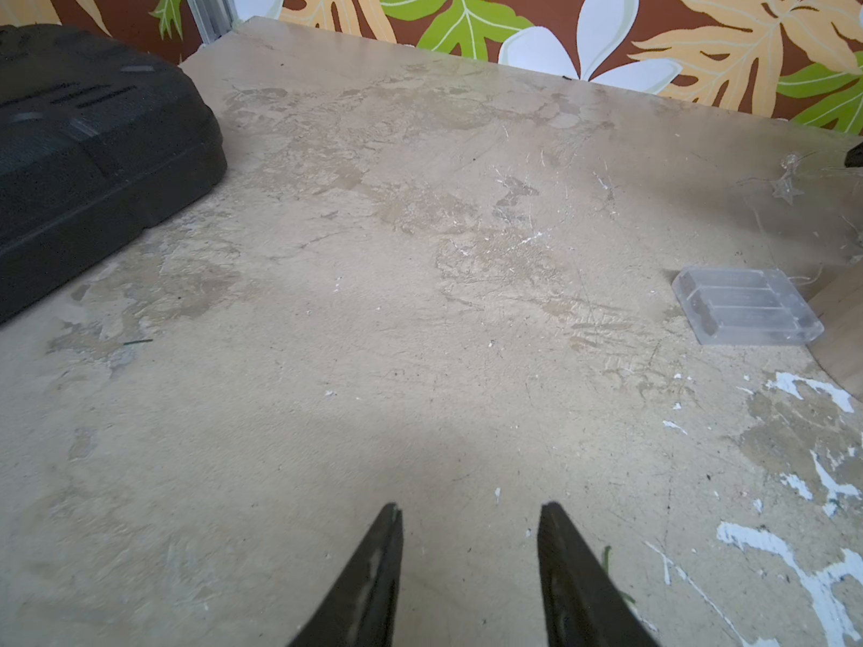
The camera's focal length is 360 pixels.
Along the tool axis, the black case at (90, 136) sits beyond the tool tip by 143 millimetres.
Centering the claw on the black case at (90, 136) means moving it 195 millimetres left and 83 millimetres up.
